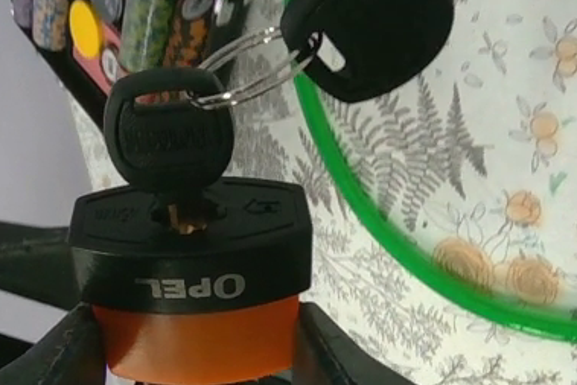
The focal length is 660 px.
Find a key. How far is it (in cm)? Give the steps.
Location: (171, 139)
Opposite edges: (105, 137), (233, 137)
Size in pixels = 233 - 105 = 128 px
True size ≈ 2.2 cm
Depth = focal length × true size / size in pixels = 660 × 2.2 / 128 = 11.3 cm
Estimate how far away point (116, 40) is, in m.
0.547
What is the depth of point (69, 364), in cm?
10.5
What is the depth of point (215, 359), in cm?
12.9
